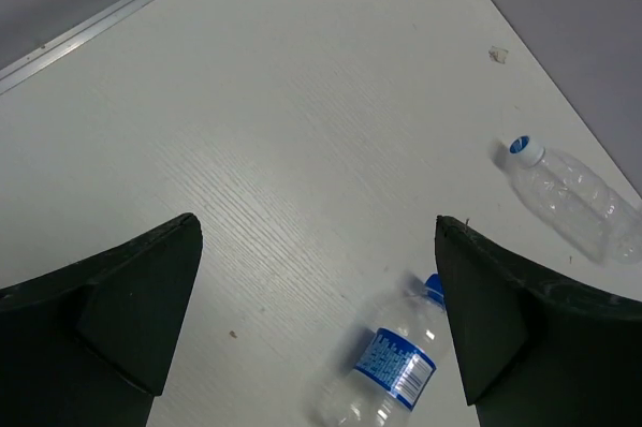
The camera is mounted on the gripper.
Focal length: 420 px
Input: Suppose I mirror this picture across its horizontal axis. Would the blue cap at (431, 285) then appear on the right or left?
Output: Right.
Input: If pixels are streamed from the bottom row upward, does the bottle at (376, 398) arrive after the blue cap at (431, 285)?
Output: No.
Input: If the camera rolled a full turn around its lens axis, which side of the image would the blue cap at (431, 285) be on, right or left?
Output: Right.
